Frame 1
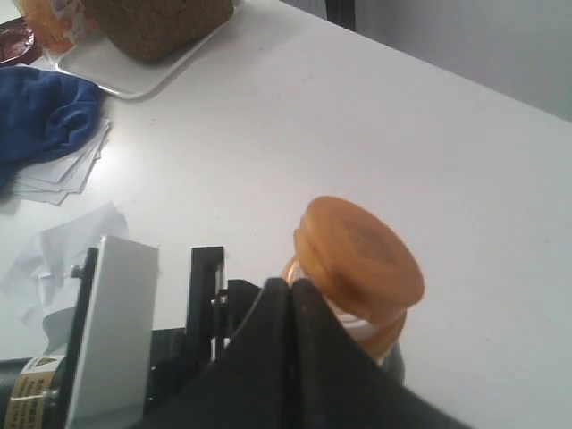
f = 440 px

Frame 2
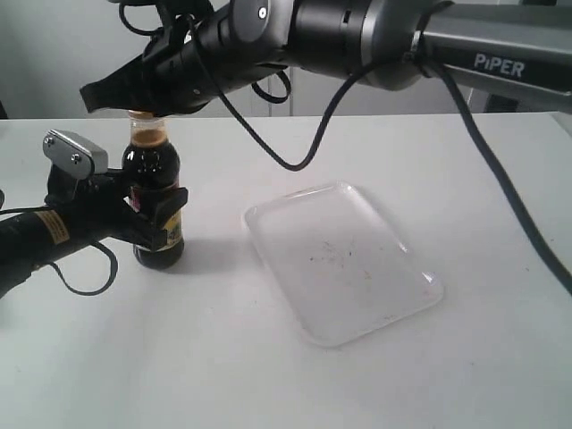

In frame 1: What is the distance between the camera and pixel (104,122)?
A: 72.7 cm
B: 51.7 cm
B
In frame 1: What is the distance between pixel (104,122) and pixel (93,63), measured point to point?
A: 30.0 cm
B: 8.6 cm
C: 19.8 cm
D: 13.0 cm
D
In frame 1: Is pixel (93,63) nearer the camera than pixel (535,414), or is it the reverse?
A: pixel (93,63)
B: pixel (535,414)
B
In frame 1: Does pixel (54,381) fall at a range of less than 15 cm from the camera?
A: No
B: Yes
A
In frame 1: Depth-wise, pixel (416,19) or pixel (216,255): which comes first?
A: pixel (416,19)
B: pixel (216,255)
B
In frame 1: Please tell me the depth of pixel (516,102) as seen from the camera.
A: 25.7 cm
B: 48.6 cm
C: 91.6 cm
B
